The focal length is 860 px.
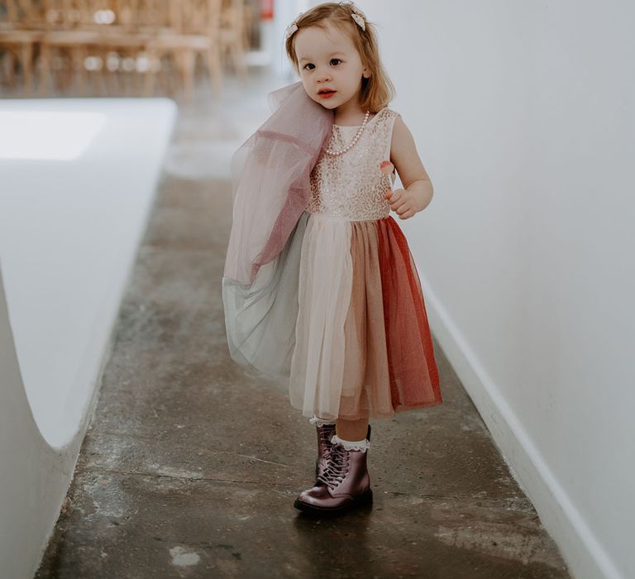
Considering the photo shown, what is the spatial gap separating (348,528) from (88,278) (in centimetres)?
181

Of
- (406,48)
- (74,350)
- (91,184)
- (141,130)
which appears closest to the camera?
(74,350)

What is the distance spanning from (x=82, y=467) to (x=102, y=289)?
4.13 feet

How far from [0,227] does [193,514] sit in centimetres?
213

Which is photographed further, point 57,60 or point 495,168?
point 57,60

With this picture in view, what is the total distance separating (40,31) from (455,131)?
7695 millimetres

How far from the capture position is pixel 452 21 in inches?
103

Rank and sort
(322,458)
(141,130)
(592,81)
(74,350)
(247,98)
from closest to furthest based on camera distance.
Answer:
(592,81) → (322,458) → (74,350) → (141,130) → (247,98)

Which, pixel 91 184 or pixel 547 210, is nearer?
pixel 547 210

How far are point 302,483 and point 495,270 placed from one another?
723 mm

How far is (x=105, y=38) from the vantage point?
9.13 meters

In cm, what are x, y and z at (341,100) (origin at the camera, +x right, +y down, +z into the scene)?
(5, -36, 166)

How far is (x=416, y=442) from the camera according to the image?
2180 millimetres

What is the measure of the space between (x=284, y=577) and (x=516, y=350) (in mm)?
782

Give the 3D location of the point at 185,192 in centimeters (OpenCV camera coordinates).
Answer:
(-77, -57, 502)

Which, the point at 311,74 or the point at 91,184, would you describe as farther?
the point at 91,184

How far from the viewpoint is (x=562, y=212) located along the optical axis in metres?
1.70

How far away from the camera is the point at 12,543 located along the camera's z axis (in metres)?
1.48

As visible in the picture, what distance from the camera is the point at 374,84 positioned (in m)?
1.69

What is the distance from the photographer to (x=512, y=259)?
204cm

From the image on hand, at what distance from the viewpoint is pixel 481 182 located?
2.29 m

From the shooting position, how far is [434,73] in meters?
2.86

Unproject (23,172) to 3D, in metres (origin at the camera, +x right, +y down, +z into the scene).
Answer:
(-1.59, -0.63, 4.65)
